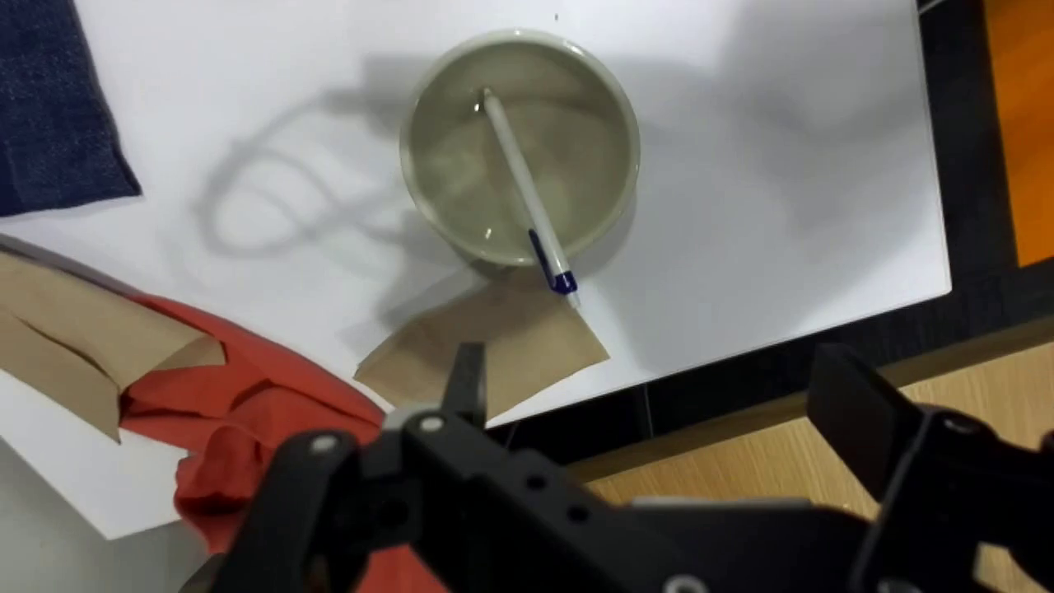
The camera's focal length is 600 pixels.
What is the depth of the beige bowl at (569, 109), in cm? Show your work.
Actual span ~ 13.1 cm
Edges: (423, 83), (619, 214)
Span in pixels = sqrt((619 - 423)**2 + (214 - 83)**2) = 236 px
Distance = focal length * actual span / span in pixels = 600 * 13.1 / 236 = 33.3 cm
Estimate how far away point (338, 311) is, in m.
0.463
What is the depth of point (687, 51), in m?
0.362
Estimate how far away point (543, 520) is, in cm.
8.3
